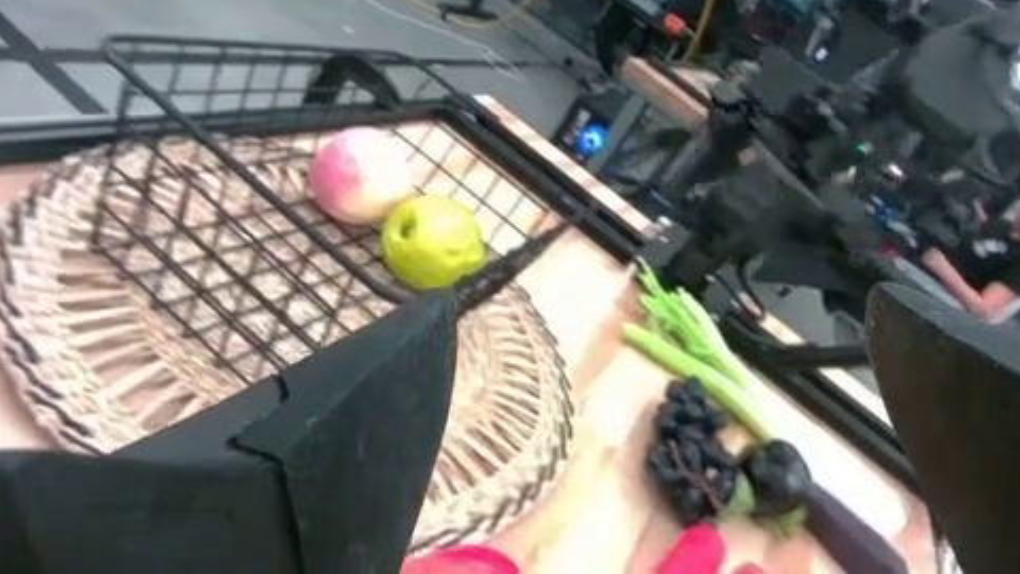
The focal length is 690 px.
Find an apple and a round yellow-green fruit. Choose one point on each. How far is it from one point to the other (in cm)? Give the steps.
Apple: at (360, 166), depth ≈ 51.4 cm
Round yellow-green fruit: at (430, 232), depth ≈ 50.5 cm
Difference across the image ≈ 7.3 cm
Depth difference = 51.4 - 50.5 = 0.9 cm
Total distance = √(difference across the image² + depth difference²) = √(7.3² + 0.9²) = 7.4 cm
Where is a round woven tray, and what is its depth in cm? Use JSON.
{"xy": [113, 370], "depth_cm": 34.1}
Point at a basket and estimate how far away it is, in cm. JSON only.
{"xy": [175, 264], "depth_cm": 41.2}
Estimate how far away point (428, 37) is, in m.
3.723
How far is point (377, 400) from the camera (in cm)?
7.8
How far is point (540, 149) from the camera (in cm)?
95.4
